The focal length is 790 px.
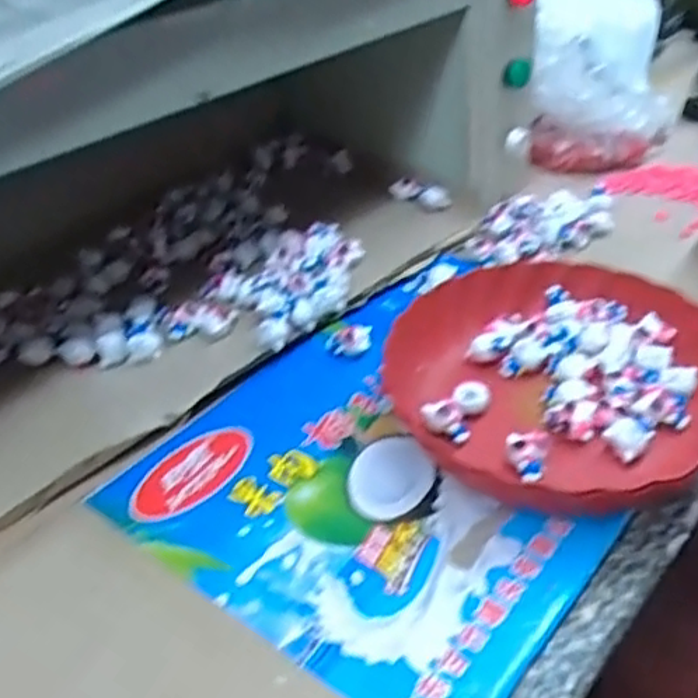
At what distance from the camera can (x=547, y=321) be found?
2.029ft

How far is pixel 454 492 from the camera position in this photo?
521mm

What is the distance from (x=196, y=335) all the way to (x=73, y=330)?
0.316ft

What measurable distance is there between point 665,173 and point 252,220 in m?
0.454

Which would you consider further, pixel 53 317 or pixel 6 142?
pixel 53 317

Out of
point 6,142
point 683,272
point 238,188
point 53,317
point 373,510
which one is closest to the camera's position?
point 6,142

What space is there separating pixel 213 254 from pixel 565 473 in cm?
37.7

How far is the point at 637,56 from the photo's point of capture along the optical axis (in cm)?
105.6

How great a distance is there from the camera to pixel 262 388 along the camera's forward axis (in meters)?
0.619

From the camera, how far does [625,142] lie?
85.7 cm

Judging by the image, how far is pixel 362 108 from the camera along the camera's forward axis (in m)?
0.917

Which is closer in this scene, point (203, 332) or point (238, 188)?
point (203, 332)

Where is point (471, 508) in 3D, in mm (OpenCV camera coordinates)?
(80, 103, 510)

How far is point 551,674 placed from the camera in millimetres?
427

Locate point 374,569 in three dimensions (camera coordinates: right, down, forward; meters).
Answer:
(0.016, 0.134, 0.479)

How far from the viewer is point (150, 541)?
0.505 meters

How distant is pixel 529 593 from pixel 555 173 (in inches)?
21.82

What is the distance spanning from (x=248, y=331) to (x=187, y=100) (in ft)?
0.636

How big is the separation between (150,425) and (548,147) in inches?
21.60

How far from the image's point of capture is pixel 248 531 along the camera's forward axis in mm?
506

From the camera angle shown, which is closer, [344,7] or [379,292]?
[344,7]

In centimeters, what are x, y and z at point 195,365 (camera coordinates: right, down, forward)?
(-12.0, 1.3, 62.0)

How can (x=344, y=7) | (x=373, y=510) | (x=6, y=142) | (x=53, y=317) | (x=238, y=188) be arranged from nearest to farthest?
(x=6, y=142)
(x=373, y=510)
(x=344, y=7)
(x=53, y=317)
(x=238, y=188)
